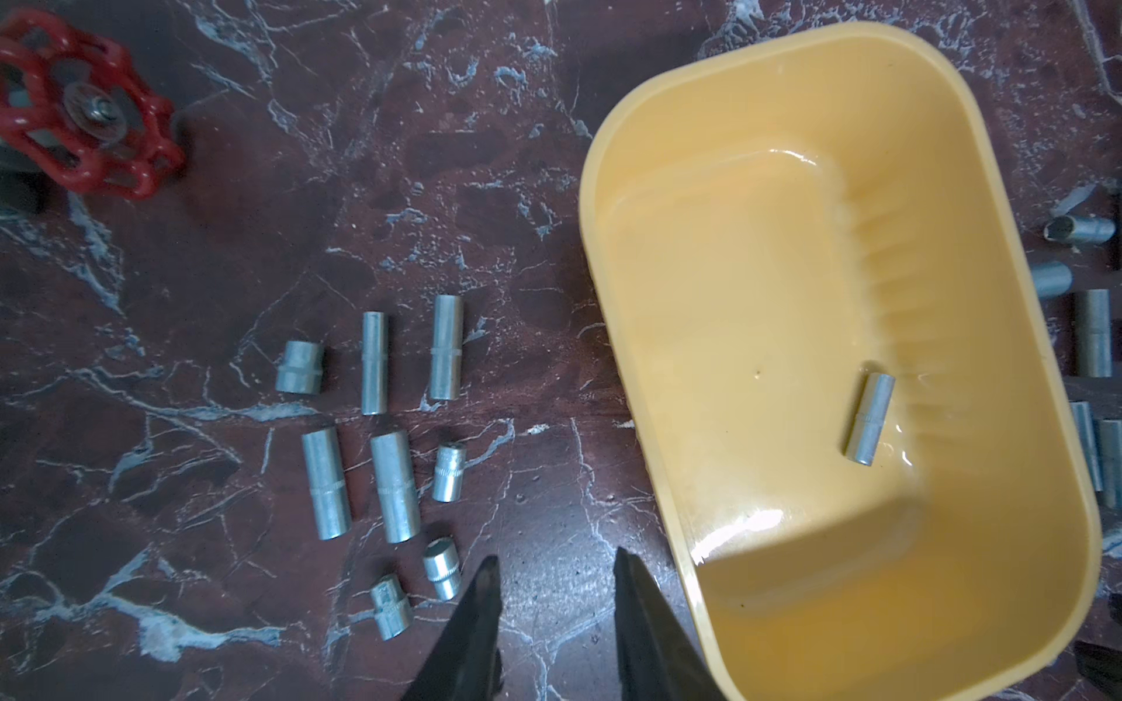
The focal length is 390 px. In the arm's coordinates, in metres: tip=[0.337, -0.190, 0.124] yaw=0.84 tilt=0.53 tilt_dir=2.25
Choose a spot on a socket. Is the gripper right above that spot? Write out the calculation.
Socket: at (870, 417)
Going straight down, the gripper lands at: (540, 465)
Gap right in the picture ≈ 0.170 m
Gap up in the picture ≈ 0.023 m
Picture right, in the arm's axes = (cos(yaw), sin(yaw)) = (cos(0.84), sin(0.84)) = (0.667, 0.745)
Picture up, in the arm's axes = (-sin(yaw), cos(yaw)) = (-0.745, 0.667)
Move = gap right × picture right + gap up × picture up = 0.170 × (0.667, 0.745) + 0.023 × (-0.745, 0.667) = (0.096, 0.142) m
New position = tip + move = (0.337, -0.190) + (0.096, 0.142) = (0.433, -0.048) m
Length of the move = √(0.096² + 0.142²) = 0.171 m
Lined up (within 0.02 m)? 0.171 ≥ 0.02, so no
